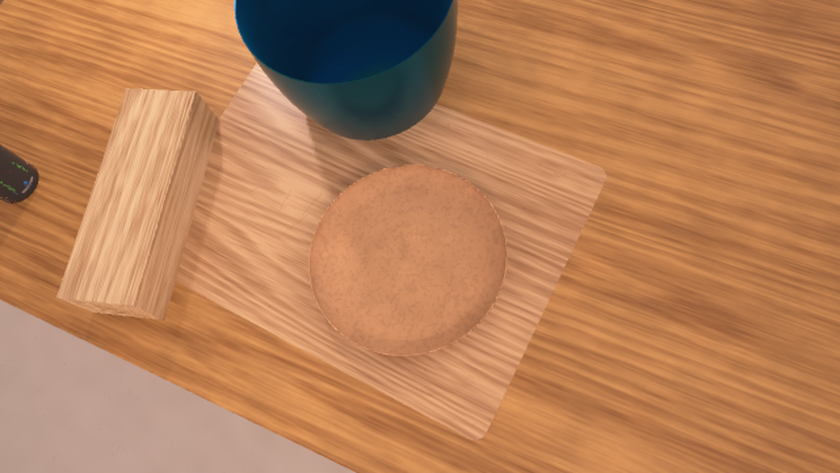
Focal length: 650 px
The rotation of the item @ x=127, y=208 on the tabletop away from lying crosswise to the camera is 82°.
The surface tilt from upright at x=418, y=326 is 90°.
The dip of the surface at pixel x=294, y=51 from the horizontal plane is 75°.
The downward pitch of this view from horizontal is 68°.
